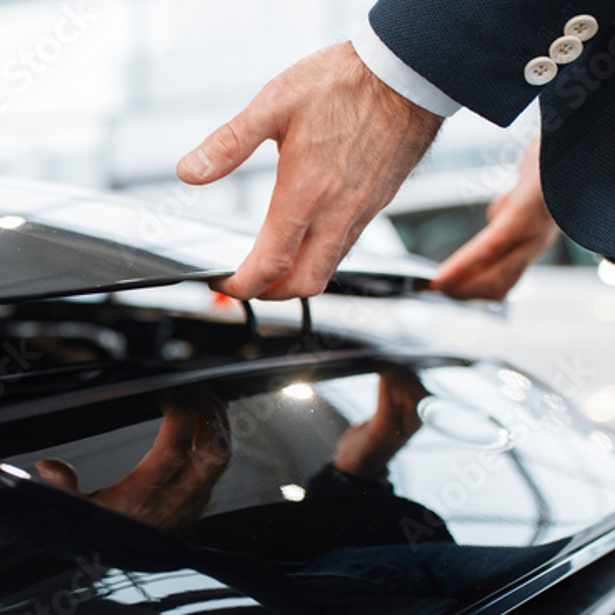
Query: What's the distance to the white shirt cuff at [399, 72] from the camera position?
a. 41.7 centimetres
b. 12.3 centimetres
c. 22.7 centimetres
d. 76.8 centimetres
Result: d. 76.8 centimetres
